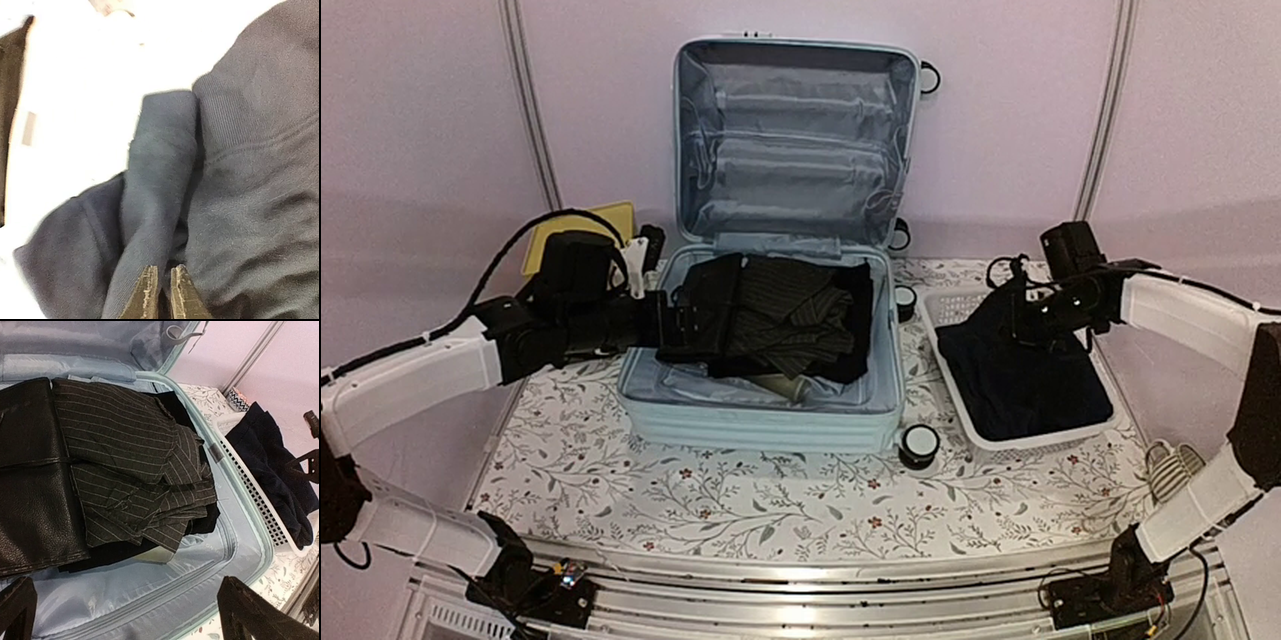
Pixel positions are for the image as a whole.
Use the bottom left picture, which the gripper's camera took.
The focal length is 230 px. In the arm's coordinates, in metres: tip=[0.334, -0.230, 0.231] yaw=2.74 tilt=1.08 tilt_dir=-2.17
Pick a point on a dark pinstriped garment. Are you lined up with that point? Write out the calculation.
Dark pinstriped garment: pixel (129, 454)
Spot straight below the gripper: (77, 602)
Error right in the picture: about 0.031 m
Error up in the picture: about 0.152 m
Picture right, in the arm's axes = (cos(yaw), sin(yaw)) = (cos(2.74), sin(2.74)) = (-0.920, 0.391)
Picture up, in the arm's axes = (-sin(yaw), cos(yaw)) = (-0.391, -0.920)
Move = error right * picture right + error up * picture up = 0.031 * (-0.920, 0.391) + 0.152 * (-0.391, -0.920) = (-0.088, -0.128) m
New position = tip + move = (0.334, -0.230) + (-0.088, -0.128) = (0.246, -0.358) m
Distance to move = sqrt((-0.088)^2 + (-0.128)^2) = 0.155 m
Lined up (within 0.02 m)? 0.155 >= 0.02, so no
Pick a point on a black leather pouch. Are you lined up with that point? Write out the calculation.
Black leather pouch: pixel (16, 487)
Spot straight below the gripper: (77, 602)
Error right in the picture: about -0.078 m
Error up in the picture: about 0.097 m
Picture right, in the arm's axes = (cos(yaw), sin(yaw)) = (cos(2.74), sin(2.74)) = (-0.920, 0.391)
Picture up, in the arm's axes = (-sin(yaw), cos(yaw)) = (-0.391, -0.920)
Move = error right * picture right + error up * picture up = -0.078 * (-0.920, 0.391) + 0.097 * (-0.391, -0.920) = (0.034, -0.120) m
New position = tip + move = (0.334, -0.230) + (0.034, -0.120) = (0.368, -0.350) m
Distance to move = sqrt(0.034^2 + (-0.120)^2) = 0.125 m
Lined up (within 0.02 m)? 0.125 >= 0.02, so no
